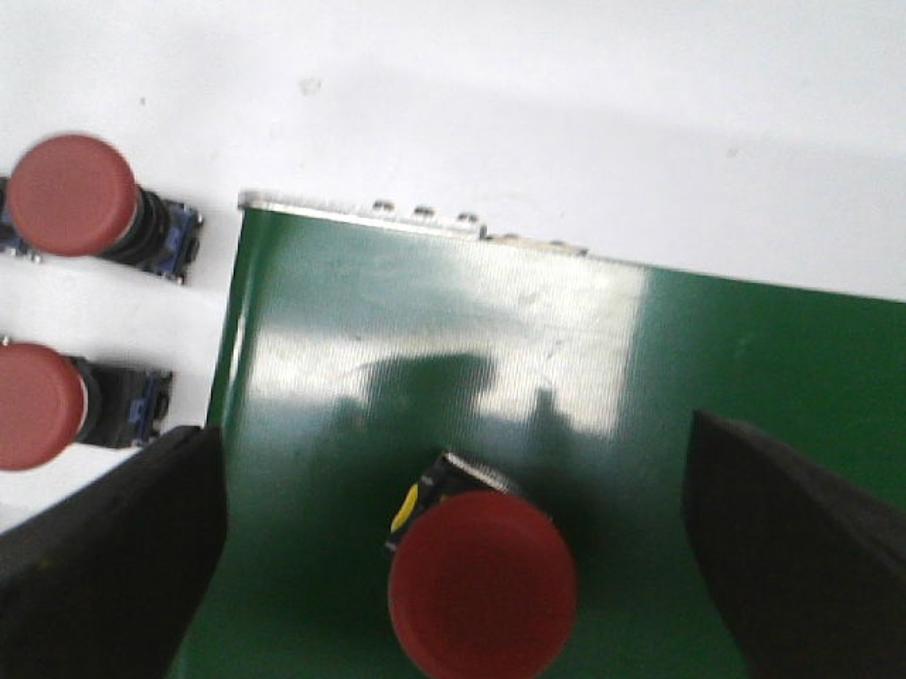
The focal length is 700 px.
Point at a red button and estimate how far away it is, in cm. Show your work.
Location: (483, 583)
Opposite edges: (390, 565), (574, 565)
Size in pixels = 574 - 390 = 184 px
Physical size ≈ 3.9 cm
Depth = focal length · physical size / size in pixels = 700 · 3.9 / 184 = 14.8 cm
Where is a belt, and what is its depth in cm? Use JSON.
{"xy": [568, 368], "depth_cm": 21.9}
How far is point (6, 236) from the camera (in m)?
0.26
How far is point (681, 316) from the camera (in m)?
0.22
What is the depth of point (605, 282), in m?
0.22
